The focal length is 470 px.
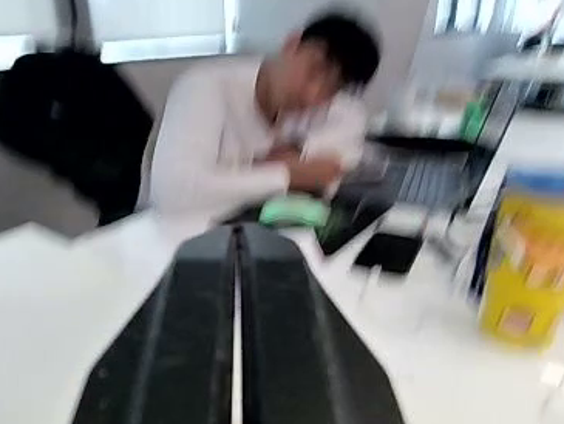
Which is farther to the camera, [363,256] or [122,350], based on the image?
[363,256]

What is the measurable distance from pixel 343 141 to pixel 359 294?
72.7 centimetres

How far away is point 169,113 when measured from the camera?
948 mm

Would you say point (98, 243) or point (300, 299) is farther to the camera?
point (98, 243)

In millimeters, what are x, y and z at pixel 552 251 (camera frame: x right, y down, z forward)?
(253, 38, 482)

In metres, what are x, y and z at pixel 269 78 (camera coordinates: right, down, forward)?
(-0.030, -0.301, 1.070)

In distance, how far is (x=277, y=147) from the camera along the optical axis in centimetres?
118.8

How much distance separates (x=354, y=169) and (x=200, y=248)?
104.9cm

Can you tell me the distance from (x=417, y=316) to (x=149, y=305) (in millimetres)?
553

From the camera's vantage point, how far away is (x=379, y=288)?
630 mm

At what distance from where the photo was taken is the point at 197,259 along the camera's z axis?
0.079 m

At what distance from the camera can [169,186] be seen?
0.856 metres

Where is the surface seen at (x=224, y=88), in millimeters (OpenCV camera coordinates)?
(-128, -272, 1038)

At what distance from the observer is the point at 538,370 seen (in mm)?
501

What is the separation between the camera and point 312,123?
50.28 inches

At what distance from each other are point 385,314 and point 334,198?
1.301 ft

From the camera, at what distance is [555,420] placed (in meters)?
0.435

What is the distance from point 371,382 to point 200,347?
0.076ft

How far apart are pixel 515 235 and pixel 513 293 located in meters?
0.062

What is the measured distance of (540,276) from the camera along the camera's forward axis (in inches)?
19.43
